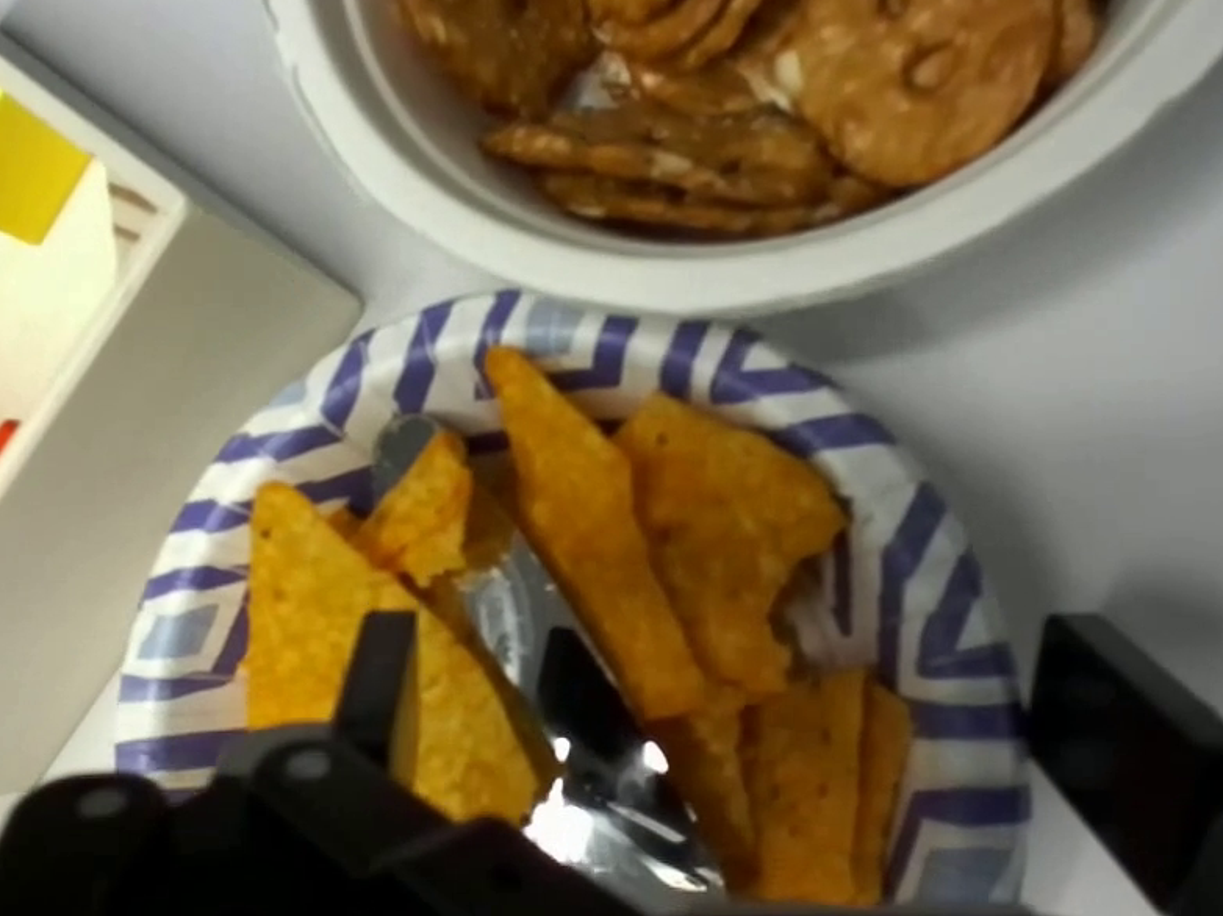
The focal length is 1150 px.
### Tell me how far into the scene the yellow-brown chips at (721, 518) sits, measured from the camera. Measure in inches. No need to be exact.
About 7 in.

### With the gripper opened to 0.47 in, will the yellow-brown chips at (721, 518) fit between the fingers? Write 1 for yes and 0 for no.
0

